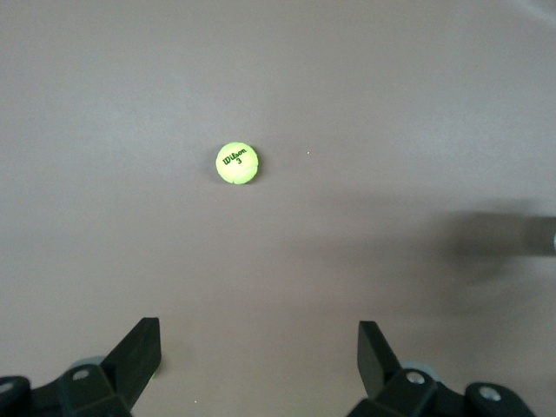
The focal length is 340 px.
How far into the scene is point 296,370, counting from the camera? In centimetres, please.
65.1 cm
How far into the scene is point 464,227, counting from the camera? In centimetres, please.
61.4 cm
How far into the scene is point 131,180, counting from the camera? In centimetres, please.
59.3 cm
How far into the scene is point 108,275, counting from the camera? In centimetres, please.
61.8 cm
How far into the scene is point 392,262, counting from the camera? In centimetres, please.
62.2 cm
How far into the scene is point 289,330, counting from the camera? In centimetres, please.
63.8 cm
